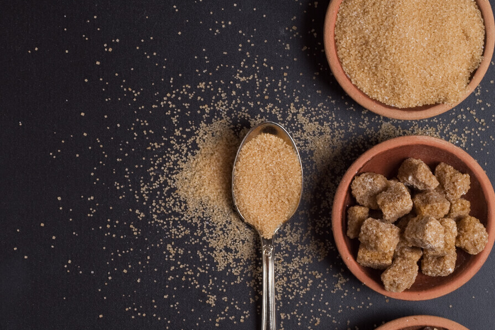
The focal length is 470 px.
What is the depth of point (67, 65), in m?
0.217
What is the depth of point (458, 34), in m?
0.198
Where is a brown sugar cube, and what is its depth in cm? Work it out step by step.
Location: (417, 174)
Endpoints: (400, 165), (437, 185)
Span in the image = √((437 − 400)² + (185 − 165)²) = 42 px
Real span ≈ 1.8 cm
Distance from the camera = focal length × real span / span in the image = 470 × 1.8 / 42 = 20.1 cm
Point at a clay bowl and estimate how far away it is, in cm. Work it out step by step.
Location: (389, 168)
Endpoints: (405, 135), (430, 298)
Span in the image = √((430 − 405)² + (298 − 135)²) = 165 px
Real span ≈ 7.0 cm
Distance from the camera = focal length × real span / span in the image = 470 × 7.0 / 165 = 19.9 cm
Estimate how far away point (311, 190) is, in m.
0.217
